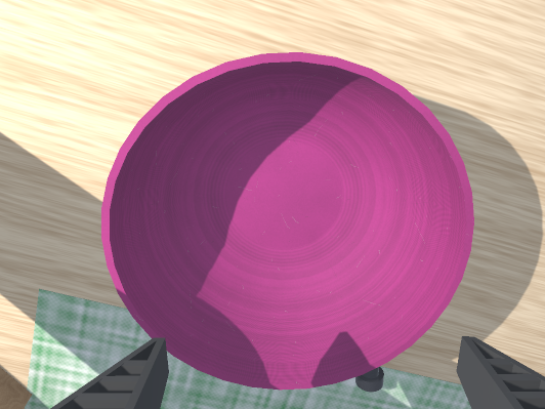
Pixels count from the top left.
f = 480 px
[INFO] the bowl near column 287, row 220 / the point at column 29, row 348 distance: 164 millimeters
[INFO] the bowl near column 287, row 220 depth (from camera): 237 millimeters
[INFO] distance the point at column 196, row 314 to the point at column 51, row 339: 100 millimeters
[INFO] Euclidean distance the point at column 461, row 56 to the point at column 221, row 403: 228 millimeters
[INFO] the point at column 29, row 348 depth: 271 millimeters
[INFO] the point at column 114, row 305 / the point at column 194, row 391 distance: 71 millimeters
